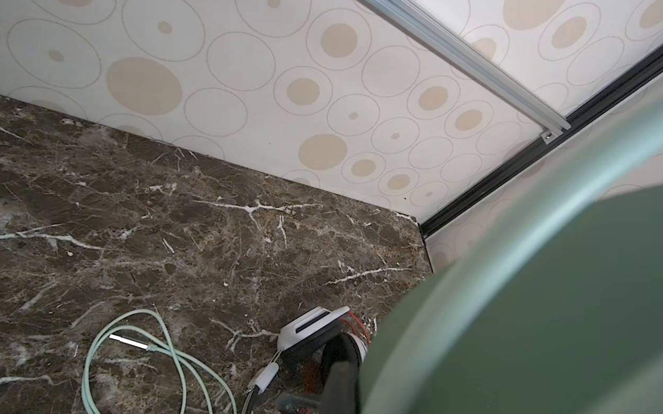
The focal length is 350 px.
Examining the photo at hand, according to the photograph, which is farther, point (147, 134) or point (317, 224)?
point (317, 224)

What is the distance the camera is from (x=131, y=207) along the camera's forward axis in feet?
1.89

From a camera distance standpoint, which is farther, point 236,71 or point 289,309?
point 289,309

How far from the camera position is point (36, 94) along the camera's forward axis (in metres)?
0.56

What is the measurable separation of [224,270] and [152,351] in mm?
147

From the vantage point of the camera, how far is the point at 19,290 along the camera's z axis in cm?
45.5

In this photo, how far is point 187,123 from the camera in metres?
0.65

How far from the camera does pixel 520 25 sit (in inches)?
21.63

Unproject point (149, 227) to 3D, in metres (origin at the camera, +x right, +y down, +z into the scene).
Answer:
(-0.279, 0.028, 0.576)

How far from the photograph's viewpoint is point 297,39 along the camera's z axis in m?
0.54

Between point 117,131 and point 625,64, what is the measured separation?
954 millimetres

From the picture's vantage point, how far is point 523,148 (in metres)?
0.81

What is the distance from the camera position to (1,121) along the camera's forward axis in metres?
0.53

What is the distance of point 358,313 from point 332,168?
11.64 inches

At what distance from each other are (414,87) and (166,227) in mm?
481

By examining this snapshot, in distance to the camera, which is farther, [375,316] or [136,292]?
[375,316]

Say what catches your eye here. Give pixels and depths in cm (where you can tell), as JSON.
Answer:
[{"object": "headband", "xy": [625, 305]}, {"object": "white-and-black headphones", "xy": [313, 327], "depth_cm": 53.6}]

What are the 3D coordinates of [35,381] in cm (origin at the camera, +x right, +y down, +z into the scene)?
(-32.0, 17.6, 42.6)
